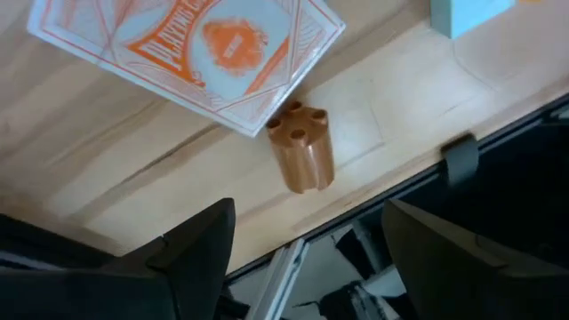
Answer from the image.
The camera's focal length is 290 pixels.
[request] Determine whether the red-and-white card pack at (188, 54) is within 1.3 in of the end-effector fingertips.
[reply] no
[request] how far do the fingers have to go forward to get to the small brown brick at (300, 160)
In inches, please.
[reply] 1.7 in
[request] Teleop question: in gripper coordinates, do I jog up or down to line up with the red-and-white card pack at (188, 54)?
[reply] up
